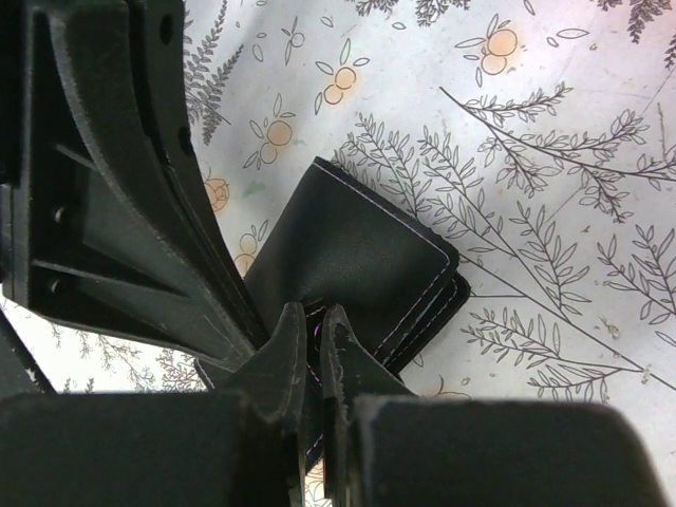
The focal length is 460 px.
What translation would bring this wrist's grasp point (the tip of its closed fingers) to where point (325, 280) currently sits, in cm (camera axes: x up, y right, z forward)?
(1.1, 0.3, 1.2)

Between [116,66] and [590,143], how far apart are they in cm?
14.4

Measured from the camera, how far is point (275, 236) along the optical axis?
0.176 m

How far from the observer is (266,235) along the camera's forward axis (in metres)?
0.202

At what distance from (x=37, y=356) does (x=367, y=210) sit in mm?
232

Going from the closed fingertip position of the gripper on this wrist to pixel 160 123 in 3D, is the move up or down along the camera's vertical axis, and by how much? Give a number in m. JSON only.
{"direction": "up", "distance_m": 0.058}

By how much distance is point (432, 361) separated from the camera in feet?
0.556

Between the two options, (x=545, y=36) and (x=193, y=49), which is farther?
(x=193, y=49)

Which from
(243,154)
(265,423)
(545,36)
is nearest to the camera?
(265,423)

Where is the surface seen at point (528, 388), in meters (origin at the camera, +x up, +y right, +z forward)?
(-0.046, 0.064, 0.156)

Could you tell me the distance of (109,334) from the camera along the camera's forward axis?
15.0 centimetres

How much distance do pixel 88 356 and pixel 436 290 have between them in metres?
0.202

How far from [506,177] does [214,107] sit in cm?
13.8

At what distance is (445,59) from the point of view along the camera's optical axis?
174 millimetres

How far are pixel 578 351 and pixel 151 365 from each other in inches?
7.51

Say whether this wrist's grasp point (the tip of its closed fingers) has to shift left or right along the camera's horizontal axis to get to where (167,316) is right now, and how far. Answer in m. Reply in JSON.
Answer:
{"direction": "left", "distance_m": 0.051}

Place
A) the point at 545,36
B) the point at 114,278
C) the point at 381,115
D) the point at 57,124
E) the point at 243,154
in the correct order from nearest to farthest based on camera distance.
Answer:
1. the point at 57,124
2. the point at 114,278
3. the point at 545,36
4. the point at 381,115
5. the point at 243,154

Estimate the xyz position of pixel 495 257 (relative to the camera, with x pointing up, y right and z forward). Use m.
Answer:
(-0.001, 0.055, 0.163)

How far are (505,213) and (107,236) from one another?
13.2 centimetres

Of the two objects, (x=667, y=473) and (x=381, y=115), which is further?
(x=381, y=115)

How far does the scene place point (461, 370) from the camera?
0.165 meters

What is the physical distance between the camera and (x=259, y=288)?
175 millimetres

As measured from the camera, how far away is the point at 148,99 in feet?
0.414

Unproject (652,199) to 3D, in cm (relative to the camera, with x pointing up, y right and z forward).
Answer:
(1.7, 9.7, 14.5)

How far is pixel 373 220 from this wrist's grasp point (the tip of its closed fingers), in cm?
3.8

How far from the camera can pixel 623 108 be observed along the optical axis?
0.490 feet

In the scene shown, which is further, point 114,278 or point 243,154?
point 243,154
